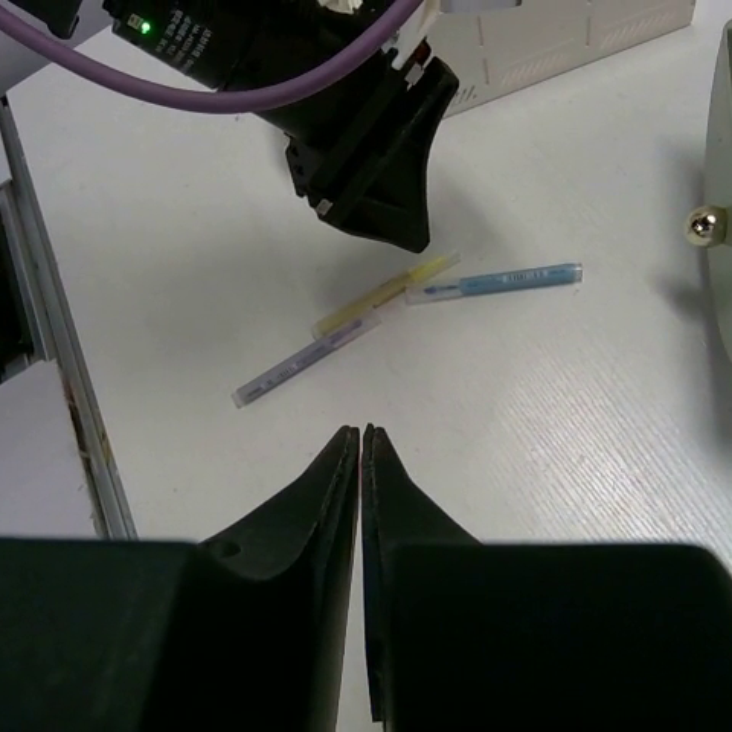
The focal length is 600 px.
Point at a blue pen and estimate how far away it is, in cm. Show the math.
Position in the image: (555, 275)
Opposite edges: (406, 295), (581, 272)
Size in the image = sqrt((581 - 406)**2 + (295 - 272)**2) = 177 px
True size ~ 11.9 cm
Depth = focal length * true size / size in the image = 600 * 11.9 / 177 = 40.3 cm
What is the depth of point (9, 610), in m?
0.03
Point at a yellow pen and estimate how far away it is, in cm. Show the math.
Position in the image: (423, 273)
Opposite edges: (313, 331), (456, 253)
Size in the image = sqrt((456 - 313)**2 + (331 - 253)**2) = 163 px
True size ~ 11.7 cm
Depth = focal length * true size / size in the image = 600 * 11.7 / 163 = 43.1 cm
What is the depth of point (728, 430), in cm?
33.9
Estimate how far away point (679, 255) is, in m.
0.39
